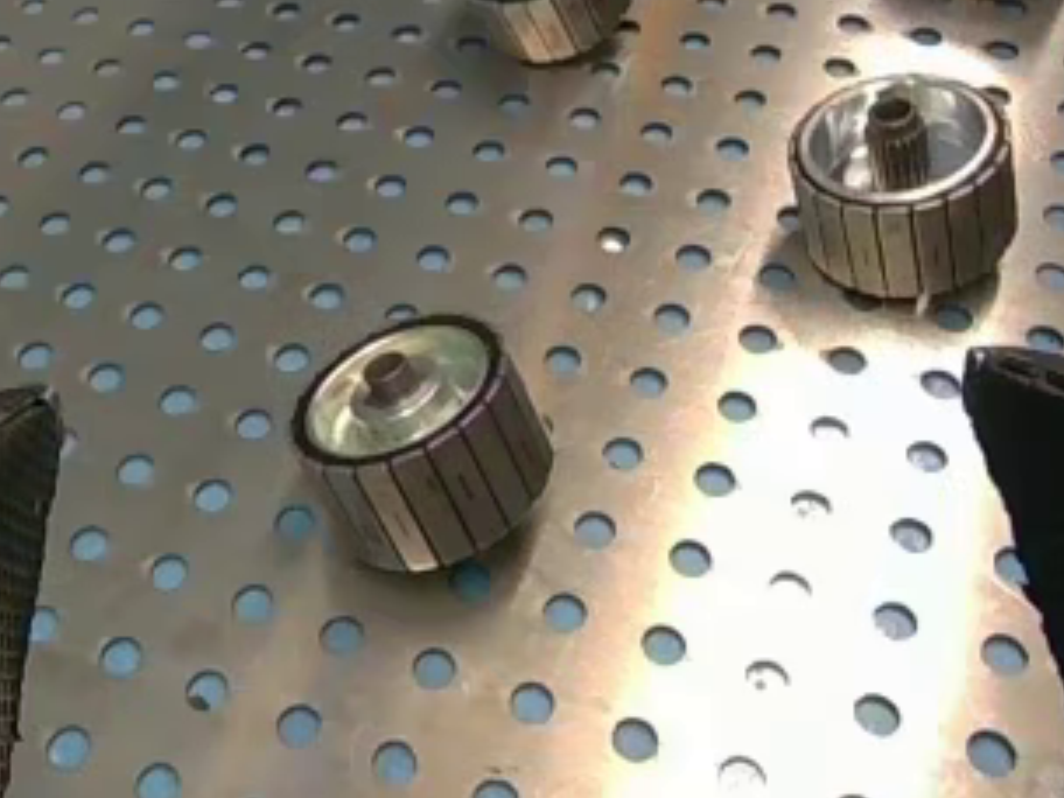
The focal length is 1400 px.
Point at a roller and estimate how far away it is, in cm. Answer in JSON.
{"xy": [421, 439], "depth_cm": 20.9}
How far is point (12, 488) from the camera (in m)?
0.094
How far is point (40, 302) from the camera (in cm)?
28.1
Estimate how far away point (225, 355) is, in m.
0.265
